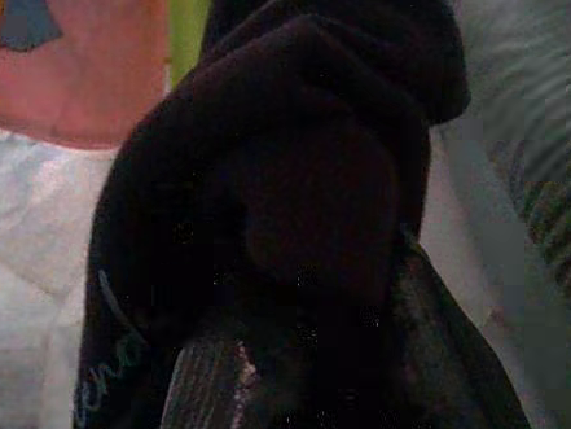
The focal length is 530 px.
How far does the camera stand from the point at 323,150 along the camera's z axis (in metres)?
0.06

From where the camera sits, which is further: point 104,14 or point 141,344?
point 104,14

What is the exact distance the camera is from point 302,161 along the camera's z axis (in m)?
0.06

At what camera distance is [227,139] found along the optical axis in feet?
0.21

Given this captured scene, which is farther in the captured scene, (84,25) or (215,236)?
(84,25)

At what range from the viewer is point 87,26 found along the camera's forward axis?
54.3 cm

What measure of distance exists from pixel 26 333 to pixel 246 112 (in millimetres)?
786

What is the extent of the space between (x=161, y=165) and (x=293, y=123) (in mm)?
18

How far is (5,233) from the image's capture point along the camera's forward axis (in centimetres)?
82.7

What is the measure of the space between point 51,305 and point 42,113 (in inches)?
12.59

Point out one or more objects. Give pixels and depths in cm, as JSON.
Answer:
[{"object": "black fabric", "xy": [289, 228], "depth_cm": 6.0}]

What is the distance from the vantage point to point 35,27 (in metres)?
0.50

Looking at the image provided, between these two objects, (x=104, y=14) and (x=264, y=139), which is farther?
(x=104, y=14)

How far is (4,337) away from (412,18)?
2.619ft

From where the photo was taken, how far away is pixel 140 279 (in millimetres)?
73

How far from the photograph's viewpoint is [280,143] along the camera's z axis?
63mm

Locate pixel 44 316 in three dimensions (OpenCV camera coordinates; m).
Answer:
(-0.348, 0.147, 0.752)

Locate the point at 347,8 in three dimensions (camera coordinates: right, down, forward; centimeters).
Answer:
(0.9, -3.1, 7.9)
